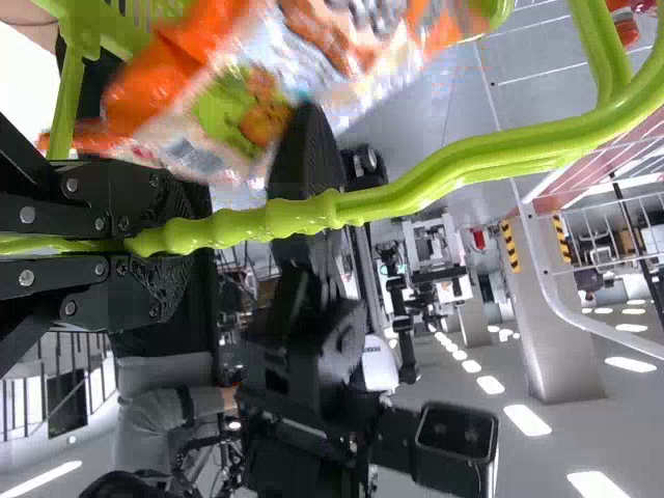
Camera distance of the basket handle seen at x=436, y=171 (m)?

0.134

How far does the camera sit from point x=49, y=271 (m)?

0.124

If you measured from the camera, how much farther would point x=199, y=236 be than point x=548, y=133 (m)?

0.023

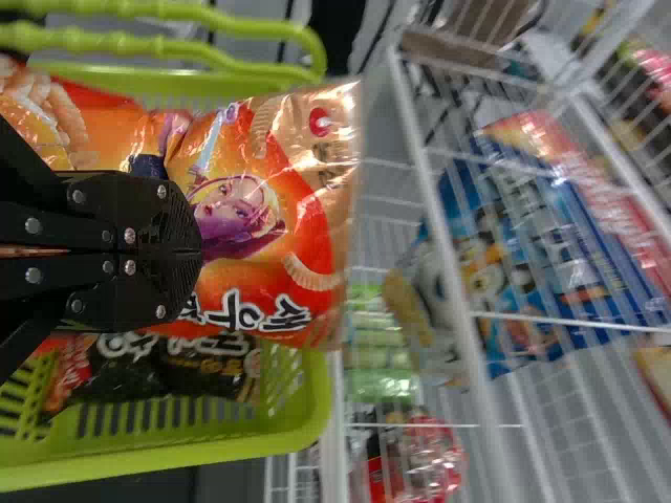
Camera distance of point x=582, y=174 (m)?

0.437

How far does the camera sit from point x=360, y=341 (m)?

0.771

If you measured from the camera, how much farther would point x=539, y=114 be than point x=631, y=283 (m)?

0.114

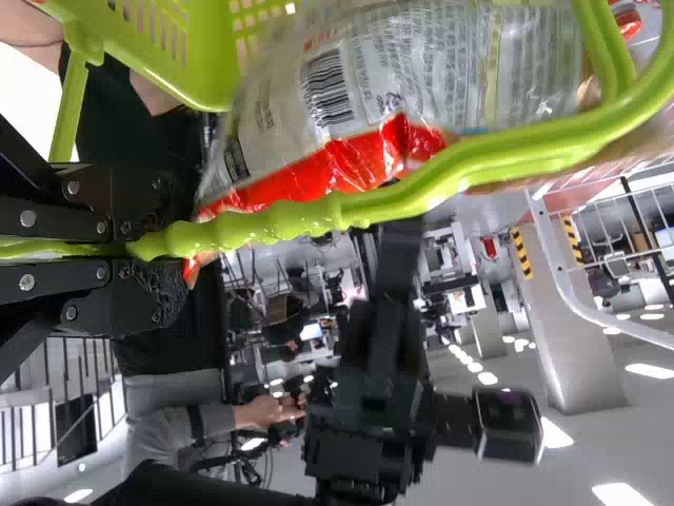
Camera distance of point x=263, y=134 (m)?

0.198

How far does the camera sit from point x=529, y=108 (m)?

0.160

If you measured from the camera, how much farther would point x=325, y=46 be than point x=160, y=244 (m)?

0.039

